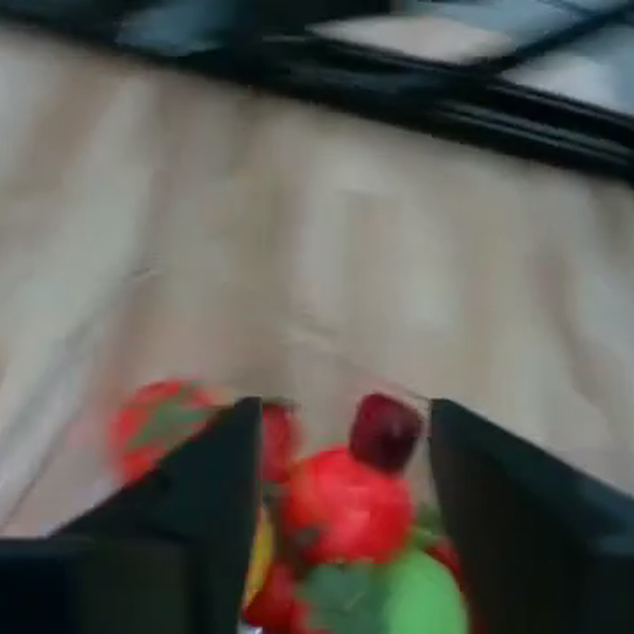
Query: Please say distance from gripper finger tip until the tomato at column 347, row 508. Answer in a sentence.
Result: Right now, the tomato at column 347, row 508 is 5.9 inches from the gripper tips.
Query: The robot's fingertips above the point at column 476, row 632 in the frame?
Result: Yes.
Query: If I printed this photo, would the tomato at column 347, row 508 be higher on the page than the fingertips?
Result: No.
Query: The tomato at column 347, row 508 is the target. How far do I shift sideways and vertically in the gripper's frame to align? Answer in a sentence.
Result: The in-plane displacement from the gripper axis to the tomato at column 347, row 508 amounts to 0.5 inches to the right and 4.1 inches down.
